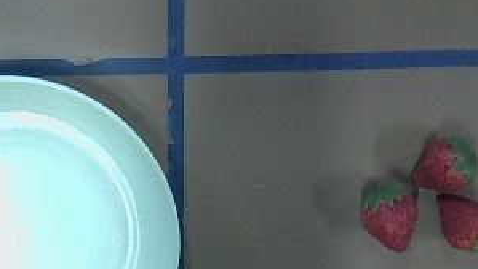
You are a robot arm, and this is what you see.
Choose which is wider in reality, the mint-green plate located at (13,220) or the strawberry located at (389,208).
(a) the strawberry (b) the mint-green plate
b
is the mint-green plate located at (13,220) left or right of the strawberry located at (389,208) in this picture?
(a) right (b) left
b
